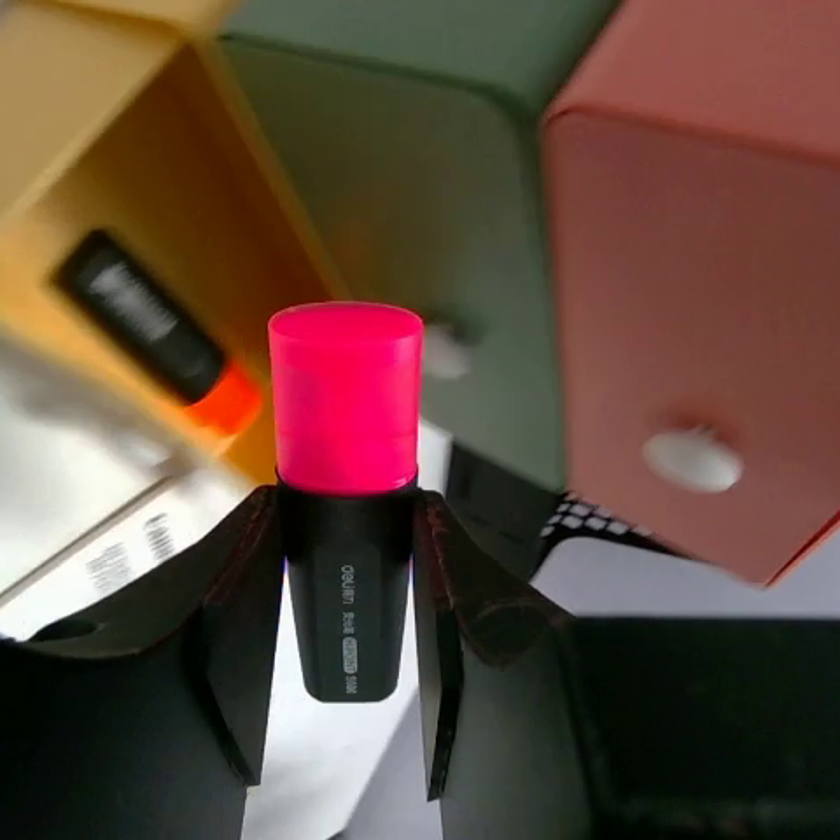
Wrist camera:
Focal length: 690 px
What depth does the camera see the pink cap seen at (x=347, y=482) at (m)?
approx. 0.121 metres
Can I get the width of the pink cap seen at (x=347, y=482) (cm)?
approx. 2.5 centimetres
